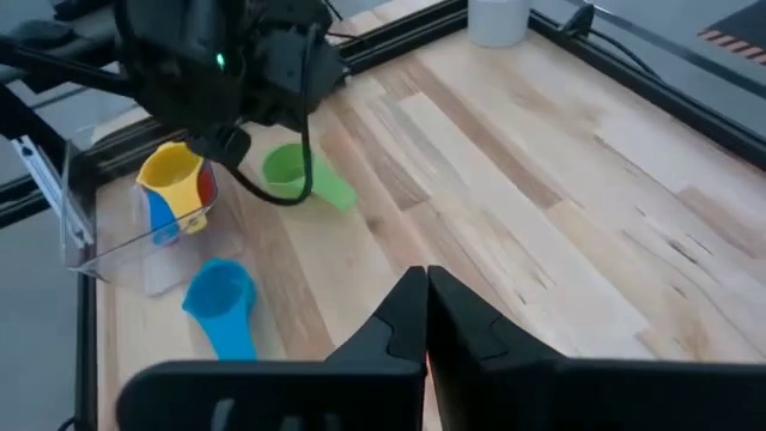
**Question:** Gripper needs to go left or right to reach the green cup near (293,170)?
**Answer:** Left

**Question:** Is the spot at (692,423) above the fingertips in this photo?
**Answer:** No

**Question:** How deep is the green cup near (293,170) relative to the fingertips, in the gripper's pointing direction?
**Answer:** 395 mm

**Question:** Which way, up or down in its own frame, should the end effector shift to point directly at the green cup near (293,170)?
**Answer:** Down

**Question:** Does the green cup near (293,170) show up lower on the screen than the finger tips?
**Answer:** No

